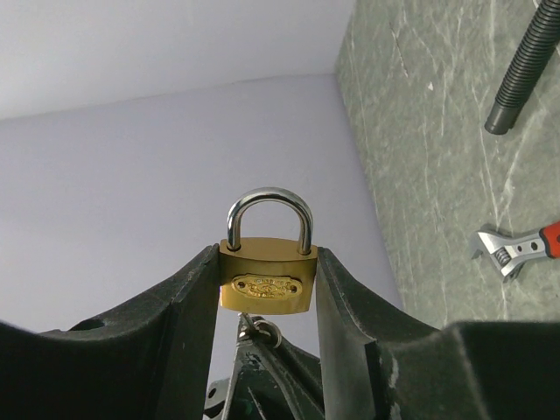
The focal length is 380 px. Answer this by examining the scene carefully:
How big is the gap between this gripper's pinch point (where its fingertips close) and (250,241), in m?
0.014

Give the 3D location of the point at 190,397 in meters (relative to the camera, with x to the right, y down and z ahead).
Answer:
(-0.022, 0.045, 0.091)

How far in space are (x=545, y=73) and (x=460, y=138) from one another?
142 mm

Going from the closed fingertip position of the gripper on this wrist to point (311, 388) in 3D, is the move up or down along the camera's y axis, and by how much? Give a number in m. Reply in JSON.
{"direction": "down", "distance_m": 0.072}

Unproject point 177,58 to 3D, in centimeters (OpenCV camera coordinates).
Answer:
(-20.8, -30.7, 76.6)

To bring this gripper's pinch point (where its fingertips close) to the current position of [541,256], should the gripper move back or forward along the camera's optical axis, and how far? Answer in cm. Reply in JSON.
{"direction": "forward", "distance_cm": 20.9}

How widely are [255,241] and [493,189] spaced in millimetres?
367

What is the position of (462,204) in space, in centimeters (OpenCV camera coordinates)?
(23.6, -0.7, 48.7)

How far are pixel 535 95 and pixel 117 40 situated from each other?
26.28 inches

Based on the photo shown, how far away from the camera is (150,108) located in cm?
86.1

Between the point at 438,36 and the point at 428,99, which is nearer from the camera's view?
the point at 438,36

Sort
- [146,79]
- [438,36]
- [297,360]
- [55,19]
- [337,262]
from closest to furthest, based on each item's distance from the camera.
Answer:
1. [337,262]
2. [297,360]
3. [438,36]
4. [55,19]
5. [146,79]

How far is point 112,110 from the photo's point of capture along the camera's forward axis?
33.56 inches

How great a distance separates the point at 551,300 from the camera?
1.215 feet

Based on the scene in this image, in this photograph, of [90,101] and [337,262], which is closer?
[337,262]

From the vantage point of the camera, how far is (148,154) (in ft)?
2.718

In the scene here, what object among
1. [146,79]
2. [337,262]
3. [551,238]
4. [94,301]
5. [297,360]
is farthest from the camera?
[146,79]

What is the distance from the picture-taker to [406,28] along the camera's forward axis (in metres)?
0.540

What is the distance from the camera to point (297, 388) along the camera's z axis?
0.187 m

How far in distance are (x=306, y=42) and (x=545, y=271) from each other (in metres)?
0.628

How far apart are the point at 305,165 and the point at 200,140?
9.47 inches

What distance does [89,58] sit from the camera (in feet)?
2.344

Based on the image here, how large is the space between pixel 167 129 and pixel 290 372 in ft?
2.479

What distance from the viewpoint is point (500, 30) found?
1.214 feet

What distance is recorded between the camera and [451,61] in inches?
17.92

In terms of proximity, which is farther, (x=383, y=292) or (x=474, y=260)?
(x=383, y=292)

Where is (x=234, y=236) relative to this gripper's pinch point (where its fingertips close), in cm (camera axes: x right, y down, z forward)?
(-1.4, -0.7, 0.2)
